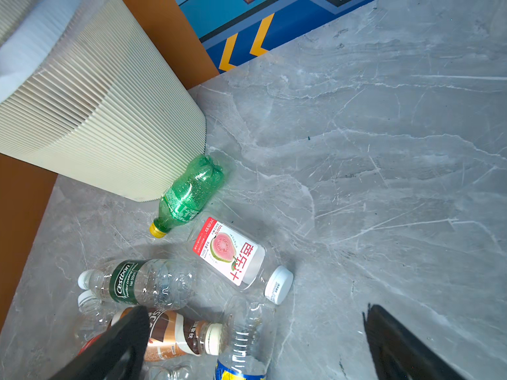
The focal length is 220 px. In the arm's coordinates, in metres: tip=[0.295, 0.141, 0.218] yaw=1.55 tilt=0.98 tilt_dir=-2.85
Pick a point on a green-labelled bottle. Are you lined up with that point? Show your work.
Green-labelled bottle: pixel (192, 189)
Going straight down, the gripper lands at: (326, 308)
Offset right in the picture: about -0.175 m
Offset up in the picture: about 0.157 m
Picture right, in the arm's axes = (cos(yaw), sin(yaw)) = (cos(1.55), sin(1.55)) = (0.021, 1.000)
Picture up, in the arm's axes = (-sin(yaw), cos(yaw)) = (-1.000, 0.021)
Move = offset right * picture right + offset up * picture up = -0.175 * (0.021, 1.000) + 0.157 * (-1.000, 0.021) = (-0.161, -0.172) m
New position = tip + move = (0.295, 0.141) + (-0.161, -0.172) = (0.134, -0.031) m
Length of the move = sqrt((-0.161)^2 + (-0.172)^2) = 0.236 m
Lined up (within 0.02 m)? 0.236 >= 0.02, so no
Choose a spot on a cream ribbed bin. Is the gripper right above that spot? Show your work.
Cream ribbed bin: pixel (103, 119)
Going straight down, the gripper lands at: (326, 308)
Offset right in the picture: about -0.215 m
Offset up in the picture: about 0.198 m
Picture right, in the arm's axes = (cos(yaw), sin(yaw)) = (cos(1.55), sin(1.55)) = (0.021, 1.000)
Picture up, in the arm's axes = (-sin(yaw), cos(yaw)) = (-1.000, 0.021)
Move = offset right * picture right + offset up * picture up = -0.215 * (0.021, 1.000) + 0.198 * (-1.000, 0.021) = (-0.203, -0.211) m
New position = tip + move = (0.295, 0.141) + (-0.203, -0.211) = (0.092, -0.070) m
Length of the move = sqrt((-0.203)^2 + (-0.211)^2) = 0.293 m
Lined up (within 0.02 m)? 0.293 >= 0.02, so no
